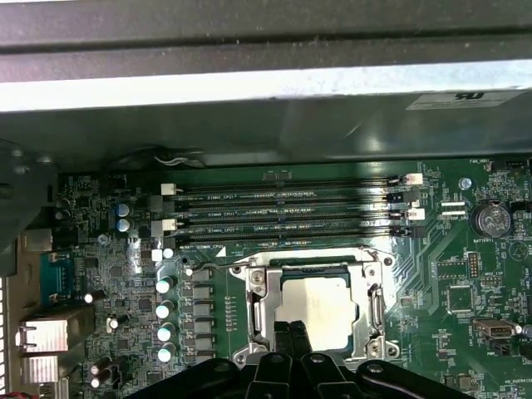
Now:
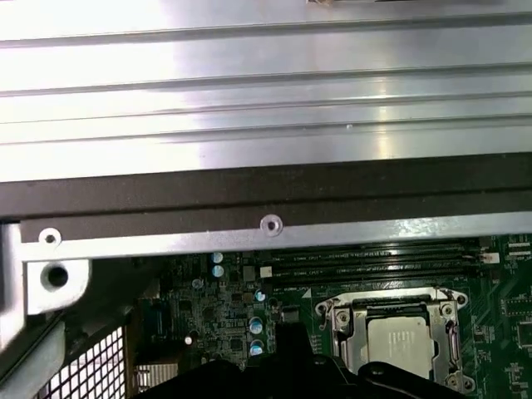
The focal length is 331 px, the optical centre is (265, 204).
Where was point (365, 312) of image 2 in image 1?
[280, 271]
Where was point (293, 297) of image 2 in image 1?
[207, 255]
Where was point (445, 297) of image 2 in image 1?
[371, 258]
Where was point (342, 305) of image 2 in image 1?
[257, 265]
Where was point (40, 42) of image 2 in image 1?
out of view
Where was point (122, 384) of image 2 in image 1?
[2, 340]
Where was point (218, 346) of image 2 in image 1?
[125, 306]
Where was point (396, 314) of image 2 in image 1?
[314, 275]
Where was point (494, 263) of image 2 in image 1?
[418, 219]
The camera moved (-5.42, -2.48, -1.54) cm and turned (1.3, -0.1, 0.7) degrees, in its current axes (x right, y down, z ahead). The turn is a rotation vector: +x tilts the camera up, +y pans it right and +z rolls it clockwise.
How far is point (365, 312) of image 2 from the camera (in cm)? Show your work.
Same point in image 1: (280, 271)
Lens distortion: small
Without the rotation = (280, 271) rotated by (-1.3, 0.1, -0.7) degrees = (282, 279)
Parallax in x = 282 - 365 = -83 px
Pixels from centre = 282 - 265 = 17 px
Depth = (focal length * move right - pixels from centre * move ahead) / parallax = (331 * (-5.42) - 17 * (-1.54)) / (-83) = (-1794.02 - (-26.18)) / (-83) = -1767.84 / (-83) = 21.3 cm
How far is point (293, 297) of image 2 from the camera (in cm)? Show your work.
Same point in image 1: (207, 255)
Lens distortion: small
Without the rotation = (207, 255) rotated by (-1.3, 0.1, -0.7) degrees = (208, 263)
Parallax in x = 208 - 293 = -85 px
Pixels from centre = 208 - 265 = -57 px
Depth = (focal length * move right - pixels from centre * move ahead) / parallax = (331 * (-5.42) - (-57) * (-1.54)) / (-85) = (-1794.02 - 87.78) / (-85) = -1881.8 / (-85) = 22.1 cm
